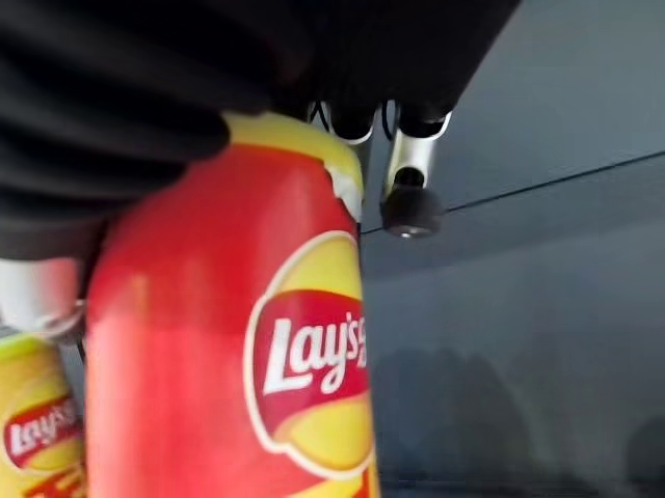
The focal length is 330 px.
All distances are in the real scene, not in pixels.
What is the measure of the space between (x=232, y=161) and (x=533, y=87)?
23.4 cm

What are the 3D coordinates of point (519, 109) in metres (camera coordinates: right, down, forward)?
(0.133, -0.102, 0.216)

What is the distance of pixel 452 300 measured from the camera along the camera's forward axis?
0.812ft

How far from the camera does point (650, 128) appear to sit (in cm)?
19.0

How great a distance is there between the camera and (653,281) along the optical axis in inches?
7.82

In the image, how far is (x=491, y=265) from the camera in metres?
0.234

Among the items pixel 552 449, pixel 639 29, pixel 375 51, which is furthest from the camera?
pixel 552 449

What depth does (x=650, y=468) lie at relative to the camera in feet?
0.682

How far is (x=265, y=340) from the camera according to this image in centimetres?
6.2

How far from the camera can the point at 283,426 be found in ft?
0.199

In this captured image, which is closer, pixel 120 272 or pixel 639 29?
pixel 120 272

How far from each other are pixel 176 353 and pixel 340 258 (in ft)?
0.124

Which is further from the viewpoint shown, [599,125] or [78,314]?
[599,125]

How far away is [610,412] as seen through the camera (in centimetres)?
21.5

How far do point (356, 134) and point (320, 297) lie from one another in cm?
7.8

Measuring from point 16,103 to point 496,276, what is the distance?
256 mm

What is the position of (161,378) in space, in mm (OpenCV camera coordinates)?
(-28, 21, 60)

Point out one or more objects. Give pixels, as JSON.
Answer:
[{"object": "red can", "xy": [229, 342]}]
